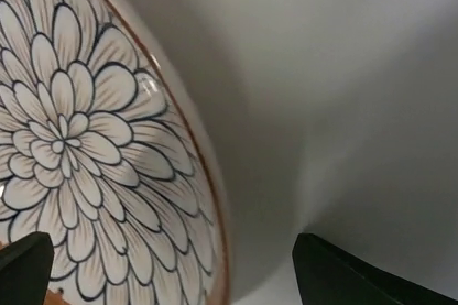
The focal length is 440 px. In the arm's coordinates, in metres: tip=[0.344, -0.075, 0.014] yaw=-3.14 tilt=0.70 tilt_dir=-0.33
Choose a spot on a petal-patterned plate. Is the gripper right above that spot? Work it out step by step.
Petal-patterned plate: at (43, 120)
Where the gripper would land: (198, 217)
Offset right in the picture ≈ -0.090 m
Offset up in the picture ≈ 0.009 m
Picture right, in the arm's axes = (cos(yaw), sin(yaw)) = (cos(-3.14), sin(-3.14)) = (-1.000, -0.002)
Picture up, in the arm's axes = (-sin(yaw), cos(yaw)) = (0.002, -1.000)
Move = offset right × picture right + offset up × picture up = -0.090 × (-1.000, -0.002) + 0.009 × (0.002, -1.000) = (0.090, -0.009) m
Target = tip + move = (0.344, -0.075) + (0.090, -0.009) = (0.434, -0.084) m
Length of the move = √(0.090² + (-0.009)²) = 0.090 m
Lined up (within 0.02 m)? 0.090 ≥ 0.02, so no
